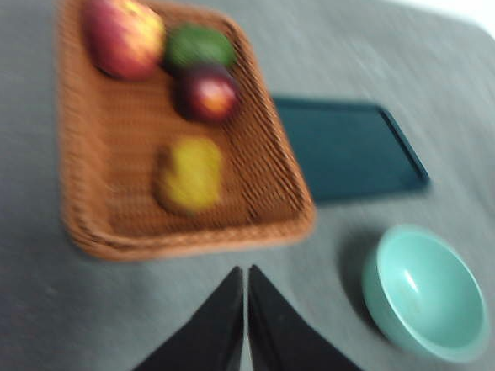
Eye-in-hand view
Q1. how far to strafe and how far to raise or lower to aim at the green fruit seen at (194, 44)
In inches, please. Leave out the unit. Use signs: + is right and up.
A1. [-2.2, 2.7]

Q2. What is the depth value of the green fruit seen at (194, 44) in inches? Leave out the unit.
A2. 15.6

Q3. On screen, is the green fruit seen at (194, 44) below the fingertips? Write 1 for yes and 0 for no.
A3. 0

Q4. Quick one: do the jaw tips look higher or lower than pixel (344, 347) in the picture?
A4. higher

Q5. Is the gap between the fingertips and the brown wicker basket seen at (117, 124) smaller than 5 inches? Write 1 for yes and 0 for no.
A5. 0

